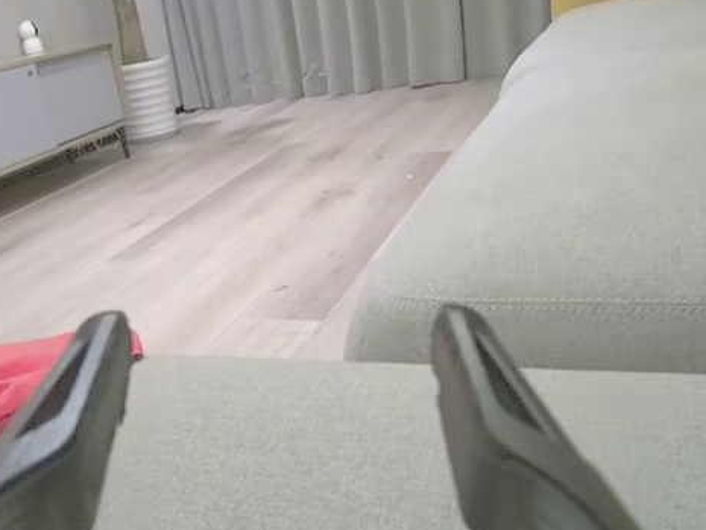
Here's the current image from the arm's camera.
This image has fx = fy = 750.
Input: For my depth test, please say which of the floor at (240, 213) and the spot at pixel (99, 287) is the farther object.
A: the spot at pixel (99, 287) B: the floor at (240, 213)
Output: B: the floor at (240, 213)
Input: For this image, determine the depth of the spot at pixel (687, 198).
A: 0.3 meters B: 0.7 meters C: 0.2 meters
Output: B: 0.7 meters
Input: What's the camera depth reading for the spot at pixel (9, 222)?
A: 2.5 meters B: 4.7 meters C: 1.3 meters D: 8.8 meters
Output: A: 2.5 meters
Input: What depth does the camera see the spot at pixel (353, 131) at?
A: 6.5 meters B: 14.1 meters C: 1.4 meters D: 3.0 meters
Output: D: 3.0 meters
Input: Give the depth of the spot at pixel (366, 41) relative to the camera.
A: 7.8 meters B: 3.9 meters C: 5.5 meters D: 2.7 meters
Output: B: 3.9 meters
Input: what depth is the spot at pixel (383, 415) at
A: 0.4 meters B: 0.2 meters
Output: A: 0.4 meters
